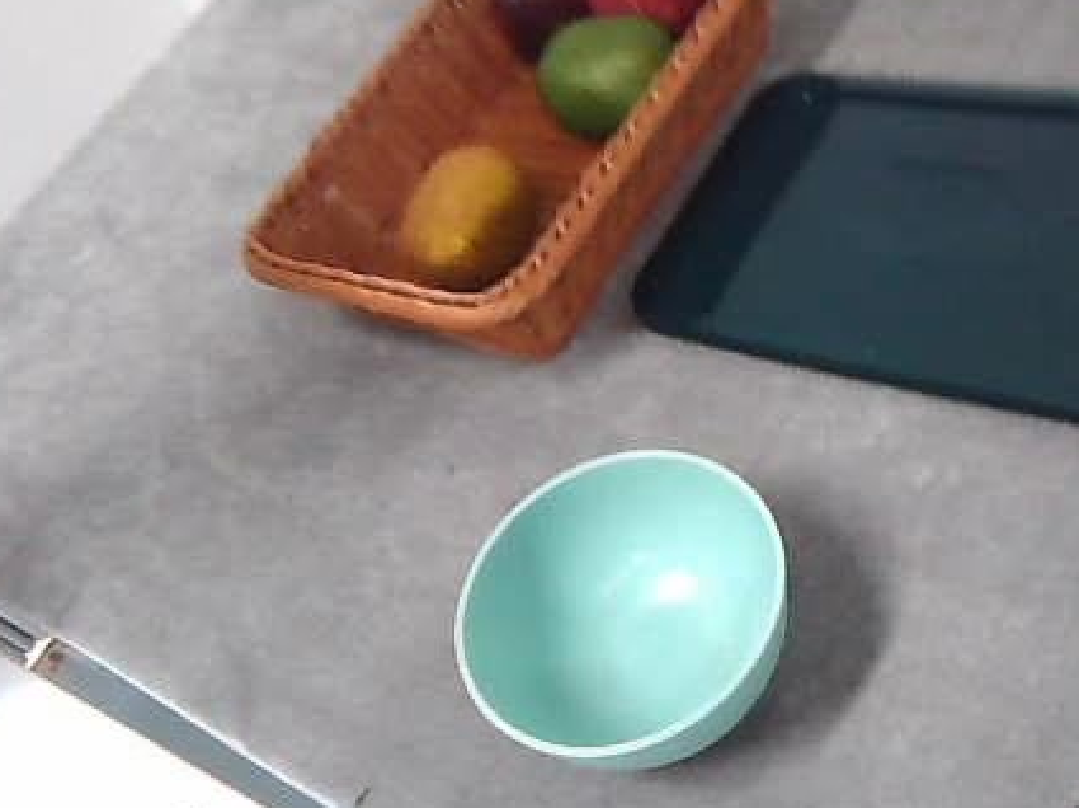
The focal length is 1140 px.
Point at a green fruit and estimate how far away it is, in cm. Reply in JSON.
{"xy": [597, 67], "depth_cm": 54.8}
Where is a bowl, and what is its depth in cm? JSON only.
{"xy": [620, 626], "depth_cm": 44.9}
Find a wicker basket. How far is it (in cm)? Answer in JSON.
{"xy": [450, 87], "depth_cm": 62.7}
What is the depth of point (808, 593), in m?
0.43
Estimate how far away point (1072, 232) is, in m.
0.47
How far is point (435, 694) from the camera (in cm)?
46.7
